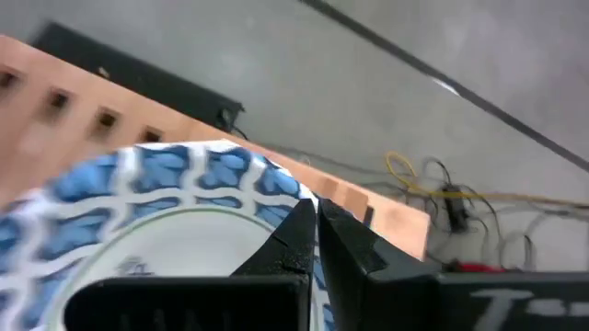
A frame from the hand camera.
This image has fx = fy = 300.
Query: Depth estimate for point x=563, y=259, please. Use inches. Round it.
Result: That's 66 inches.
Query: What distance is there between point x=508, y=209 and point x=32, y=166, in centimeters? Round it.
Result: Straight line: 199 centimeters.
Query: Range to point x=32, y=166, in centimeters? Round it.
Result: The camera is 16 centimeters from point x=32, y=166.
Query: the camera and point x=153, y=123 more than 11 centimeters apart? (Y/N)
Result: Y
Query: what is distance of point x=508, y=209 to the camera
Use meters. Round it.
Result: Roughly 1.63 meters.
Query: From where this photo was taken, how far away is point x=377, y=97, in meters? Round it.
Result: 1.47 meters or so.
